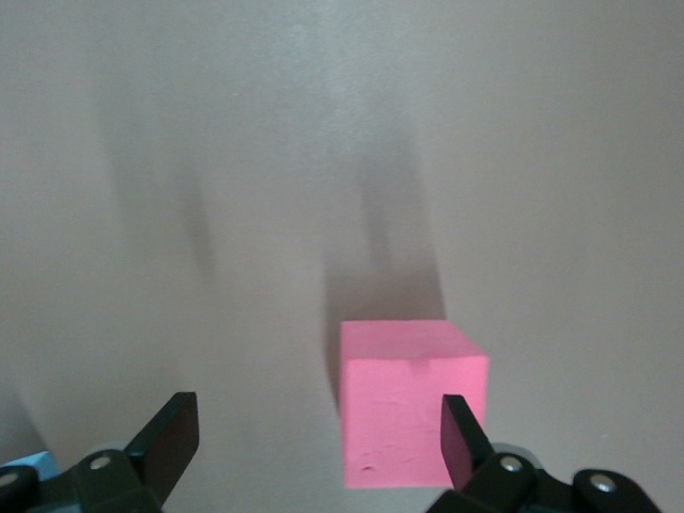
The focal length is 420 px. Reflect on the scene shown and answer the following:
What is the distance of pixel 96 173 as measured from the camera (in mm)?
217

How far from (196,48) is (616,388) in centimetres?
30.2

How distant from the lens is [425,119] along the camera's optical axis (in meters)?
0.220

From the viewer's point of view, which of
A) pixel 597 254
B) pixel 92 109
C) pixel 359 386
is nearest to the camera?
pixel 359 386

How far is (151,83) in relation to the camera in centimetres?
21.3

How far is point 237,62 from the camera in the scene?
0.699 ft

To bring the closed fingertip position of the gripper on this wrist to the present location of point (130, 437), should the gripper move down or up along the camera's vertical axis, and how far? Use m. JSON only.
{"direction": "down", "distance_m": 0.039}

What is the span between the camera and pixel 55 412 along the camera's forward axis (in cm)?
23.1

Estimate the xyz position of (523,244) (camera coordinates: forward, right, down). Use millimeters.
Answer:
(230, 99, -9)

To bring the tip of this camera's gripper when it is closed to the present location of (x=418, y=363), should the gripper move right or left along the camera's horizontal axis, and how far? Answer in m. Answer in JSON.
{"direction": "right", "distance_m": 0.041}

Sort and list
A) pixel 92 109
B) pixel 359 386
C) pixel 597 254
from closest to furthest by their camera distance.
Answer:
pixel 359 386
pixel 92 109
pixel 597 254

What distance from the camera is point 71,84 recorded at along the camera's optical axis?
8.31 inches

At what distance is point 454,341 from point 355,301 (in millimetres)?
59

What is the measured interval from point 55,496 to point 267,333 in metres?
0.135

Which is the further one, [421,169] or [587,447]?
[587,447]

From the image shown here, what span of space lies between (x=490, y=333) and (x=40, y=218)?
0.254m

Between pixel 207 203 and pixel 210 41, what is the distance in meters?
0.083

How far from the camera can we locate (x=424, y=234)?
0.227m

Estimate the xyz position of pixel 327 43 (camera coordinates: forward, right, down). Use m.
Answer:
(0.214, -0.009, -0.113)

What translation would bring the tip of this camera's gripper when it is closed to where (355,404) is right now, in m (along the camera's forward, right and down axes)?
(0.011, 0.015, -0.001)

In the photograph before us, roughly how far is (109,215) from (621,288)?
0.287 metres

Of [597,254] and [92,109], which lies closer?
[92,109]

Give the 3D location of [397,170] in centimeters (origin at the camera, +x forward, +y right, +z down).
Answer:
(22.3, 2.8, -4.9)

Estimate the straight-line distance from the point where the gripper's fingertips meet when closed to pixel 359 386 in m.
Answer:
0.021

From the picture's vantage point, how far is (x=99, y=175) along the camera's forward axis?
217 mm

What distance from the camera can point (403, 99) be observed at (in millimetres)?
219

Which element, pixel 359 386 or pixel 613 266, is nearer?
pixel 359 386
